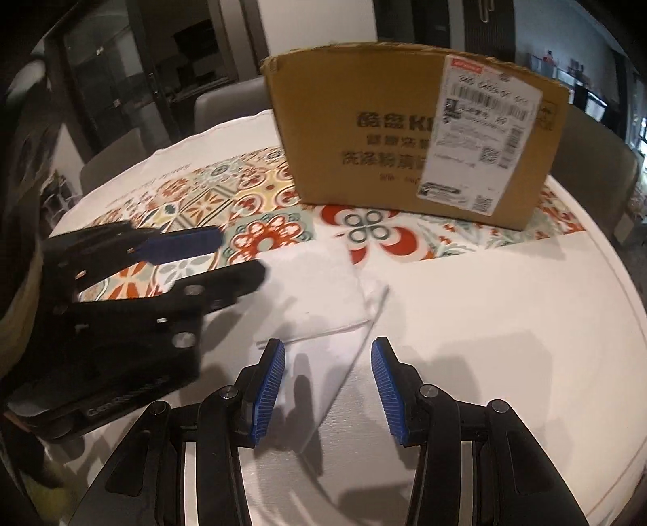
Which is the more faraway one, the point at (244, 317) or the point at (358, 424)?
It's the point at (244, 317).

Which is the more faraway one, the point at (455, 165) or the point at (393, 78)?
It's the point at (455, 165).

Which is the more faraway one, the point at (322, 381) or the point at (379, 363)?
It's the point at (322, 381).

